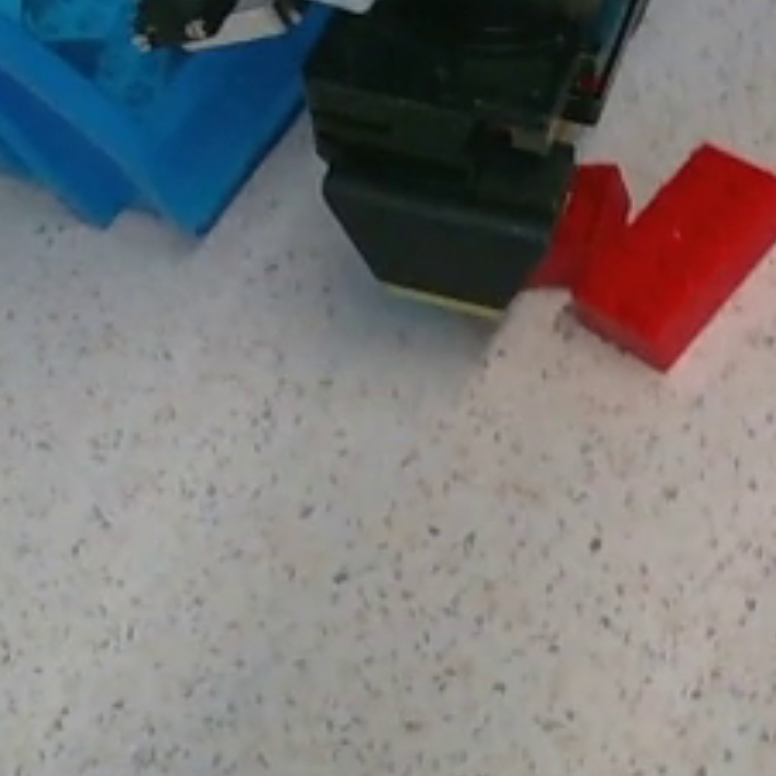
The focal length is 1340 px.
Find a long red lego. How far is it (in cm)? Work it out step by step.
Position in the image: (654, 290)
Opposite edges: (611, 337), (758, 165)
Apparent size = sqrt((758 - 611)^2 + (337 - 165)^2) = 226 px
Actual size ≈ 6.6 cm
Distance from the camera = focal length * actual size / apparent size = 1340 * 6.6 / 226 = 39.1 cm
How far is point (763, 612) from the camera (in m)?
0.34
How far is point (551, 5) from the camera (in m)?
0.31
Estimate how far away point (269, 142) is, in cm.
46.0
